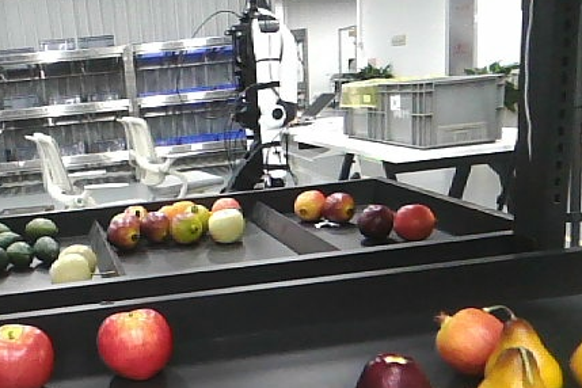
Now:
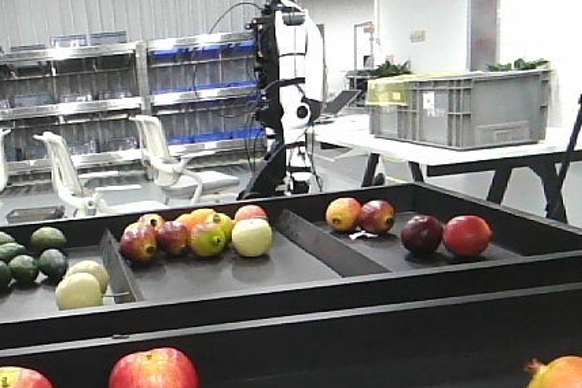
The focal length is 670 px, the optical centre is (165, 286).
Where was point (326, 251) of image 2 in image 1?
[292, 238]
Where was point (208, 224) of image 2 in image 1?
[187, 214]
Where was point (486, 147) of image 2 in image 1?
[447, 146]
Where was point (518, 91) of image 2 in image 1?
[476, 94]
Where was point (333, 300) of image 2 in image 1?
[289, 273]
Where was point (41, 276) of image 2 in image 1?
[36, 261]
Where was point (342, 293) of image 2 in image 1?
[298, 267]
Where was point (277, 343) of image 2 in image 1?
[240, 308]
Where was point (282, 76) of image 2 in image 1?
[259, 80]
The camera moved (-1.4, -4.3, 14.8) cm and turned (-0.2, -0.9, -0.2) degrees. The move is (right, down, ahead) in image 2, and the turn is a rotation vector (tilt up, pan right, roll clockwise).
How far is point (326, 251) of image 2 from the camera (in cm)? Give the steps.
Match in image 1: (292, 238)
Lens distortion: small
Without the rotation = (292, 238) rotated by (0.2, 0.9, 0.2) degrees = (303, 236)
Disparity in x = 303 − 326 = -23 px
Pixels from centre = 303 − 165 = 138 px
Depth = (focal length × move right − pixels from centre × move ahead) ÷ disparity = (670 × (-1.4) − 138 × 14.8) ÷ (-23) = (-938 − 2042.4) ÷ (-23) = -2980.4 ÷ (-23) = 129.6 cm
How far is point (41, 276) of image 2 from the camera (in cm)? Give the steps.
Match in image 1: (36, 261)
Lens distortion: small
Without the rotation = (36, 261) rotated by (0.2, 0.9, 0.2) degrees = (47, 258)
Disparity in y = 258 − 276 = -18 px
Pixels from centre = 258 − 286 = -28 px
Depth = (focal length × move down − pixels from centre × move ahead) ÷ disparity = (670 × (-4.3) − (-28) × 14.8) ÷ (-18) = (-2881 − (-414.4)) ÷ (-18) = -2466.6 ÷ (-18) = 137.0 cm
